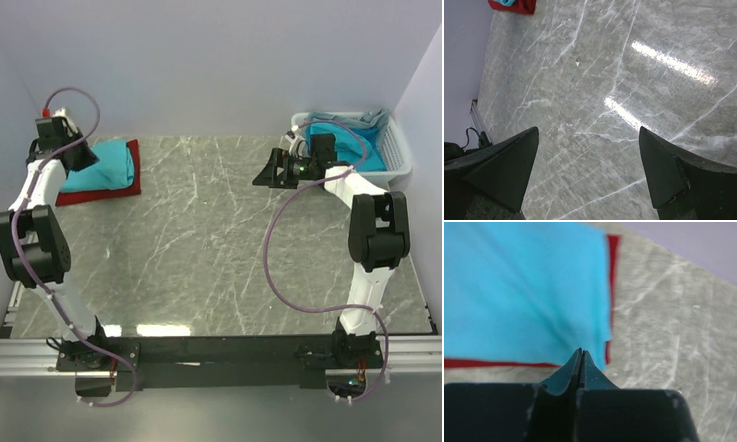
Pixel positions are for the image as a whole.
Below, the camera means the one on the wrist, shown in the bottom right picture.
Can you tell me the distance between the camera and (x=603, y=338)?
293mm

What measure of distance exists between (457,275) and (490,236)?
63mm

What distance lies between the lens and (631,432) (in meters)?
0.03

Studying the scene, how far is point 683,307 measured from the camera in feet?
1.29

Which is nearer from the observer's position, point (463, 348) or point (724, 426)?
point (463, 348)

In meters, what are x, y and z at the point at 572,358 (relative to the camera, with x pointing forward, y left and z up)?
(0.121, 0.012, -0.017)

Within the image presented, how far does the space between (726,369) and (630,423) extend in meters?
0.56

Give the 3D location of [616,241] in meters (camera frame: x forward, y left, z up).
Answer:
(0.298, -0.044, 0.154)

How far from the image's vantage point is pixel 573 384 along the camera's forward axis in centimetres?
7.9

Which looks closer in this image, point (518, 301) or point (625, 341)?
point (518, 301)

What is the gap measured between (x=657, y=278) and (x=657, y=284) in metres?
0.01

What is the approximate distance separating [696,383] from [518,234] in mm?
463

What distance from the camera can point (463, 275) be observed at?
0.22 m

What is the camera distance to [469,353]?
23.2 cm

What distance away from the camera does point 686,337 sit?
1.314 feet

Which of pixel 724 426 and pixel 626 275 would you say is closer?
pixel 626 275

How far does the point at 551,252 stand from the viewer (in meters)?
0.24

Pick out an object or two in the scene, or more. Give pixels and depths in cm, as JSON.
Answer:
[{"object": "red t-shirt", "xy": [614, 272], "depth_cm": 31.3}, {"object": "turquoise t-shirt", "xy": [522, 291], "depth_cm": 23.4}]
